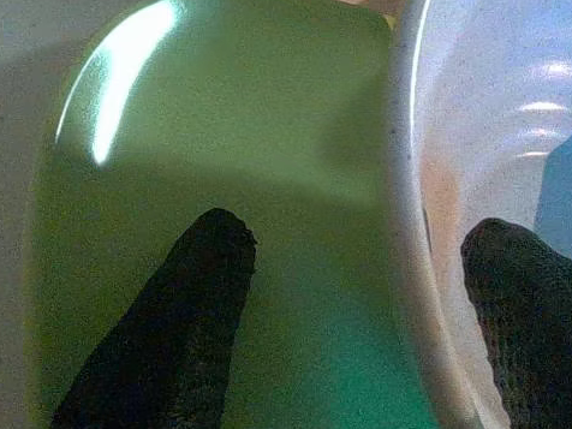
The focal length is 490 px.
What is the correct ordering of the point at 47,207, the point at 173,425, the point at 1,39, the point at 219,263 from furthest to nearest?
the point at 1,39 → the point at 47,207 → the point at 219,263 → the point at 173,425

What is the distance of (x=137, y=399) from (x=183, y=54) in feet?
0.301

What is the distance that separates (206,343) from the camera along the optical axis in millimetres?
74

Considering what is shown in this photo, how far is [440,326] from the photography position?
0.217ft

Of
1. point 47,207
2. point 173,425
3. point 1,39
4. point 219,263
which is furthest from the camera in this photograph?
point 1,39

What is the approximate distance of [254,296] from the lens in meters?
0.108

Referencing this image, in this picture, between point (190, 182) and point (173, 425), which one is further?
point (190, 182)

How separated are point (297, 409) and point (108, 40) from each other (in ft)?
0.315

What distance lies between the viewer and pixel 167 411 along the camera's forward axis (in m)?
0.062

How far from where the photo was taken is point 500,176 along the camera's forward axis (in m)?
0.134

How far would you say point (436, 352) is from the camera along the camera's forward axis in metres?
0.065

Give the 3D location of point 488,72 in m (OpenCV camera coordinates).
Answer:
(0.049, -0.035, 0.116)

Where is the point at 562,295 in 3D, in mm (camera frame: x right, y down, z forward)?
(41, 12, 71)

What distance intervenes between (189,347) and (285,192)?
2.45 inches

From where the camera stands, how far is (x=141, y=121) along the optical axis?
116mm

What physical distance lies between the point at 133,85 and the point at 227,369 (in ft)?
0.233

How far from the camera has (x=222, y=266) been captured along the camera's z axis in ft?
0.274

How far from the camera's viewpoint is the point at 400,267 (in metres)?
0.068

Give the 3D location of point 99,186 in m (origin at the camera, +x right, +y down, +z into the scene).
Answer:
(-0.040, -0.006, 0.107)

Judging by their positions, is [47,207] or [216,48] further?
[216,48]

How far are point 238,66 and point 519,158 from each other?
0.273 ft

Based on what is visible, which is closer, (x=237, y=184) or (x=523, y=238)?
(x=523, y=238)

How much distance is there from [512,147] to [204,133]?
84mm
